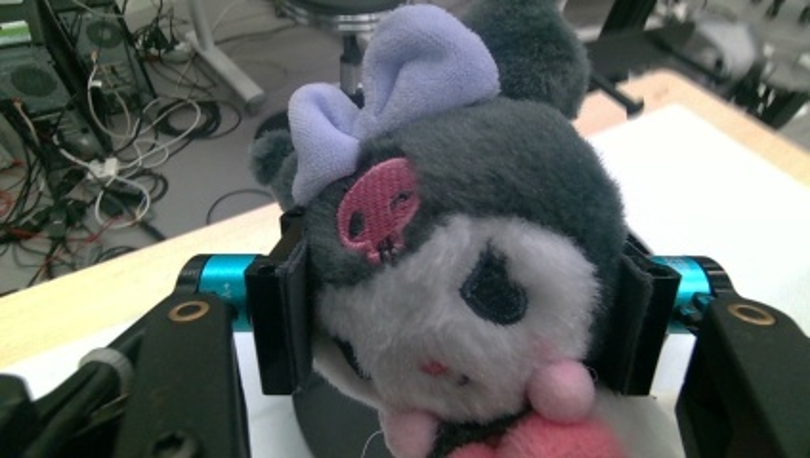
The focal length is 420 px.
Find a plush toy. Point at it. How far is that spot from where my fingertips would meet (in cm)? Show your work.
Where the fingertips would meet: at (440, 256), depth ≈ 11.4 cm
Plush toy: at (451, 186), depth ≈ 7.7 cm
Forward = object depth - fingertip depth = 7.7 - 11.4 = -3.7 cm
Right of the fingertips ≈ -0.1 cm
Down from the fingertips ≈ -1.5 cm
Total distance = √(forward² + right² + down²) = √((-3.7)² + (-0.1)² + (-1.5)²) = 4.0 cm
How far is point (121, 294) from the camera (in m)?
0.304
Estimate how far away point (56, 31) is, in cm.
109.1
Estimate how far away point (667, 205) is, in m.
0.418
